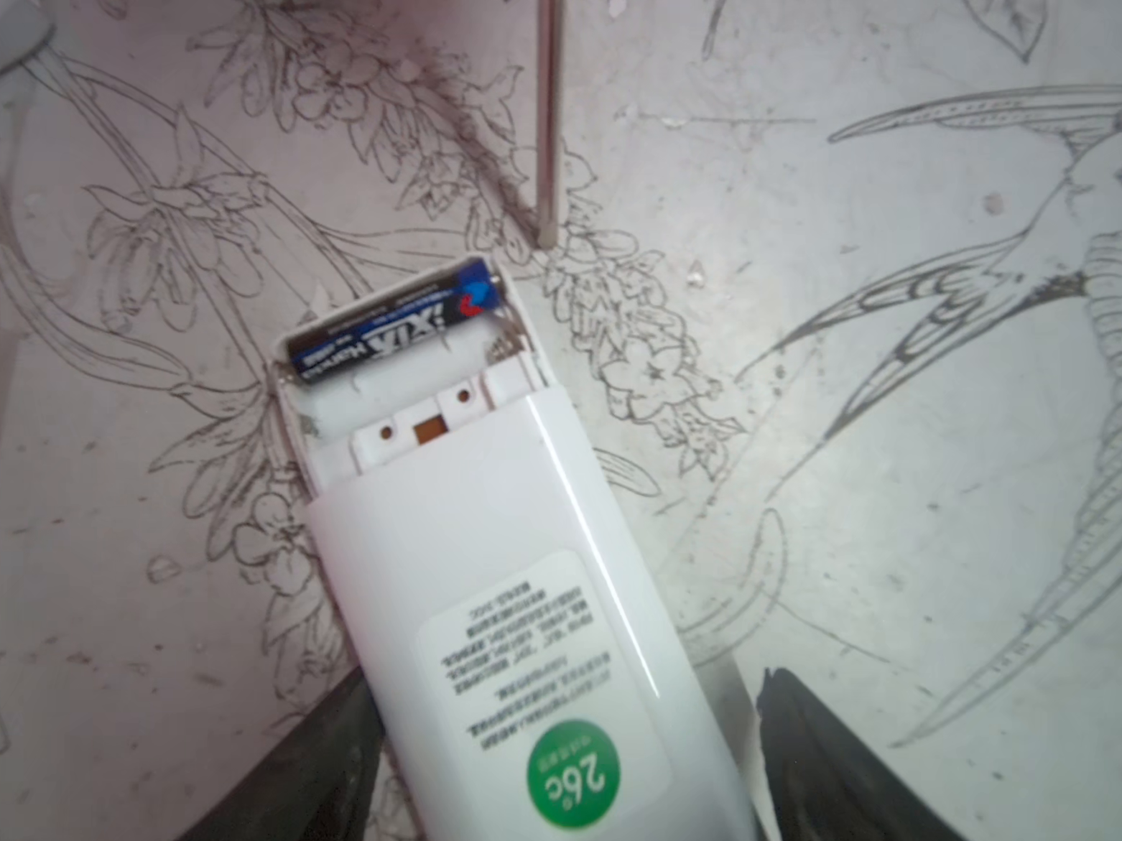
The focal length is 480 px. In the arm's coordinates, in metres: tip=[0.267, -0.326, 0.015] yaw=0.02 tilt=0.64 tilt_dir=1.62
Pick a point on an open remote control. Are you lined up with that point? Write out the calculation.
Open remote control: pixel (506, 597)
Spot straight below the gripper: (567, 701)
Error right in the picture: about -0.011 m
Error up in the picture: about 0.020 m
Picture right, in the arm's axes = (cos(yaw), sin(yaw)) = (cos(0.02), sin(0.02)) = (1.000, 0.020)
Picture up, in the arm's axes = (-sin(yaw), cos(yaw)) = (-0.020, 1.000)
Move = error right * picture right + error up * picture up = -0.011 * (1.000, 0.020) + 0.020 * (-0.020, 1.000) = (-0.011, 0.020) m
New position = tip + move = (0.267, -0.326) + (-0.011, 0.020) = (0.256, -0.306) m
Length of the move = sqrt((-0.011)^2 + 0.020^2) = 0.023 m
Lined up (within 0.02 m)? 0.023 >= 0.02, so no
